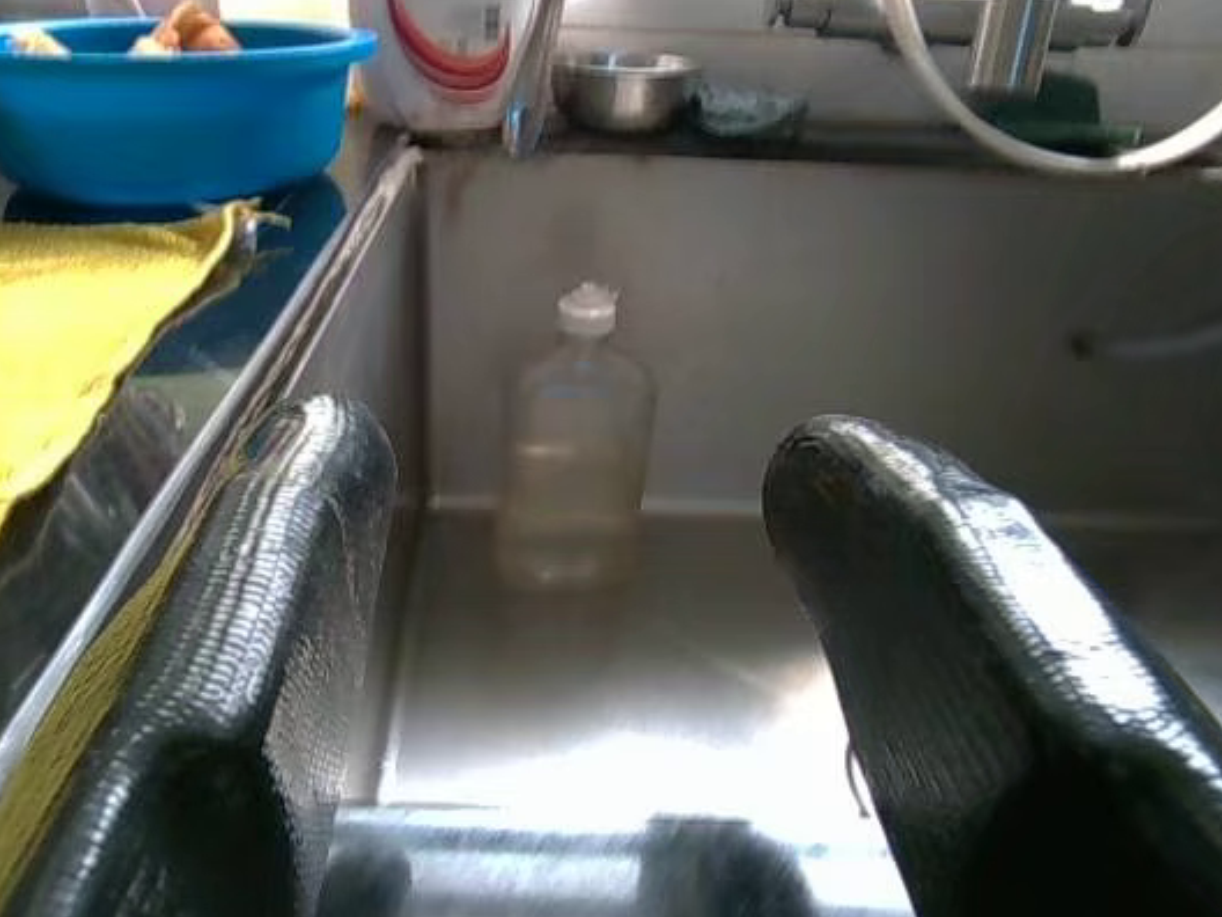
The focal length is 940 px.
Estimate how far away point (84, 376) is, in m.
0.210
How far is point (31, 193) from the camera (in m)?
0.348
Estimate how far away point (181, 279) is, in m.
0.272
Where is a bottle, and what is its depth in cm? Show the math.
Pixel: (579, 415)
Edges: (509, 430), (647, 445)
Size in pixels = √((647 - 509)² + (445 - 430)²) = 139 px
True size ≈ 7.7 cm
Distance from the camera = focal length × true size / size in pixels = 940 × 7.7 / 139 = 52.1 cm
